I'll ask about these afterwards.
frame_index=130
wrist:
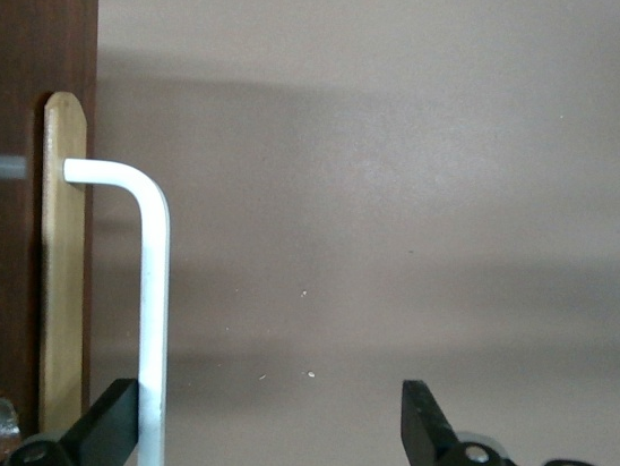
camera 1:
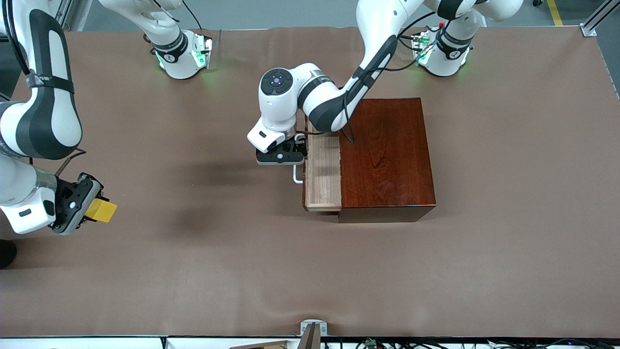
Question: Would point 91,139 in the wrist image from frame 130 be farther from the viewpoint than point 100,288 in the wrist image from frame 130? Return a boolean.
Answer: False

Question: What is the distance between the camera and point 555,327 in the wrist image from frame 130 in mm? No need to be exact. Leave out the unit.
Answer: 304

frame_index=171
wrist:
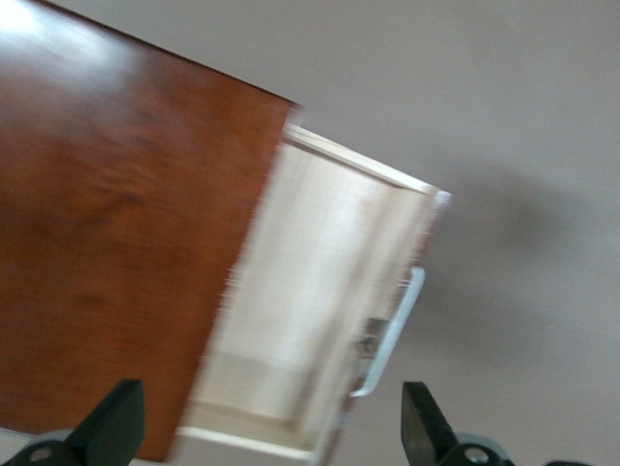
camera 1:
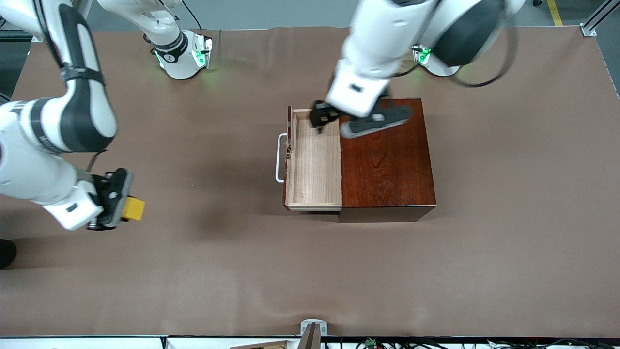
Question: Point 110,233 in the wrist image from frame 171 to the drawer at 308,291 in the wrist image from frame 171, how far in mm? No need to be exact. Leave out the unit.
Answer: 312

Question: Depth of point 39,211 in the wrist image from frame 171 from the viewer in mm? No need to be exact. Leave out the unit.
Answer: 333

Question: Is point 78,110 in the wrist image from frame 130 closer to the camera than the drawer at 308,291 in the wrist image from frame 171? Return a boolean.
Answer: True

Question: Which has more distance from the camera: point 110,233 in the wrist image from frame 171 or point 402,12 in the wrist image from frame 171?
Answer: point 402,12 in the wrist image from frame 171

